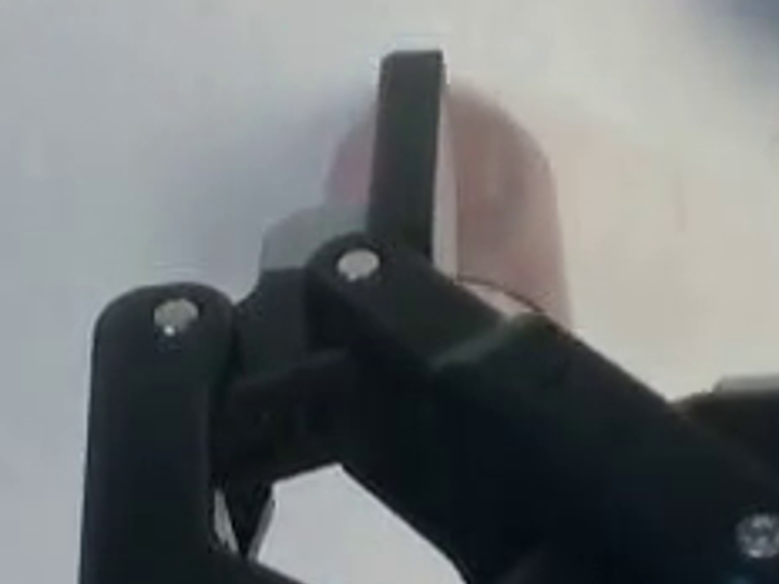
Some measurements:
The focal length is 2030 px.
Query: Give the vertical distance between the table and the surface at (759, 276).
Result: Roughly 0.0 centimetres.
